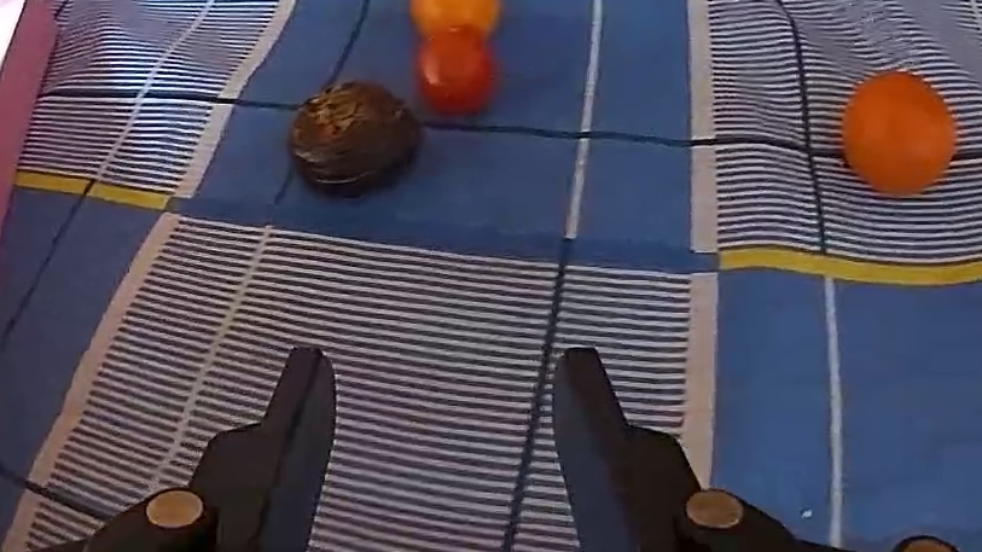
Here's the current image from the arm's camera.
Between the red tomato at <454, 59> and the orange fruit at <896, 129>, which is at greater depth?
the red tomato
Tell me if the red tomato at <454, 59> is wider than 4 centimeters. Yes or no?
no
